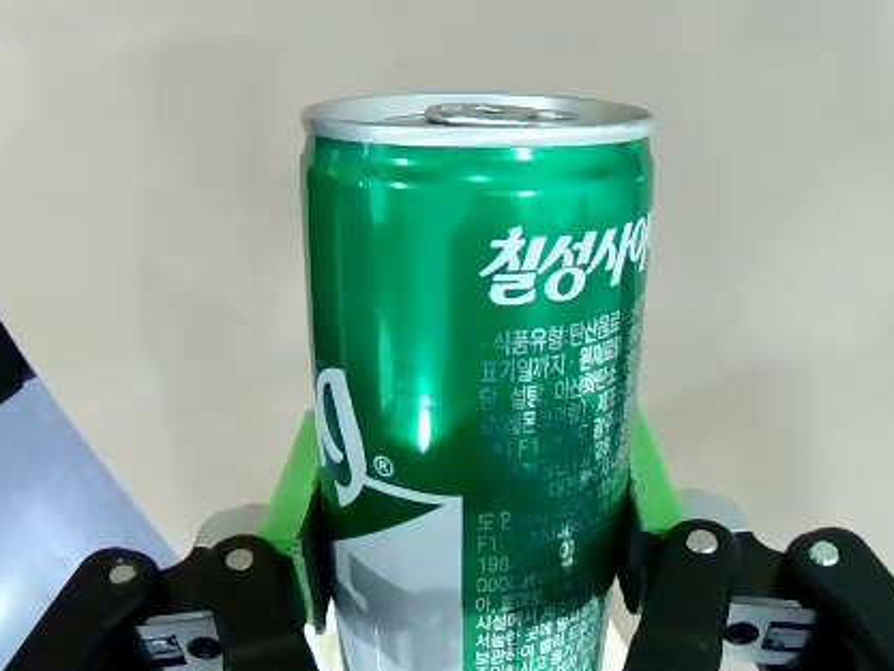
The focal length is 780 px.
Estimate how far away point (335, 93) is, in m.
0.35
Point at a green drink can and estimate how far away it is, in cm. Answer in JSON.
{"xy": [479, 224], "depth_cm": 9.3}
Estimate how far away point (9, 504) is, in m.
1.56
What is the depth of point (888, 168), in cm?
36.2
